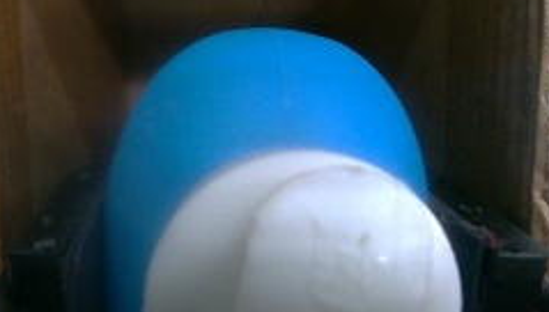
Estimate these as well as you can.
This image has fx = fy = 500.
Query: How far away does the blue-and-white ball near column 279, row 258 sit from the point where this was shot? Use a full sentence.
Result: The blue-and-white ball near column 279, row 258 is at a depth of 5.7 cm.
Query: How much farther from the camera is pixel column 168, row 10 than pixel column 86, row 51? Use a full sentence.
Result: The extra depth of pixel column 168, row 10 over pixel column 86, row 51 is 8.8 cm.
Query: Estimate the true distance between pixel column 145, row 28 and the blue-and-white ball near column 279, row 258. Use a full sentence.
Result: distance from pixel column 145, row 28 to the blue-and-white ball near column 279, row 258 is roughly 20.2 cm
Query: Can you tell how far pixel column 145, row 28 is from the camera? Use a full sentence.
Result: Pixel column 145, row 28 lies at roughly 23.5 cm from the camera.
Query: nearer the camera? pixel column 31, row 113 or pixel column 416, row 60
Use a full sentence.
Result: Looking at pixel column 31, row 113 and pixel column 416, row 60, the camera sits closer to pixel column 31, row 113.
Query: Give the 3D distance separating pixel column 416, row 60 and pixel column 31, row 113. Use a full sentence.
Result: The 3D distance between pixel column 416, row 60 and pixel column 31, row 113 comes to 7.6 cm.
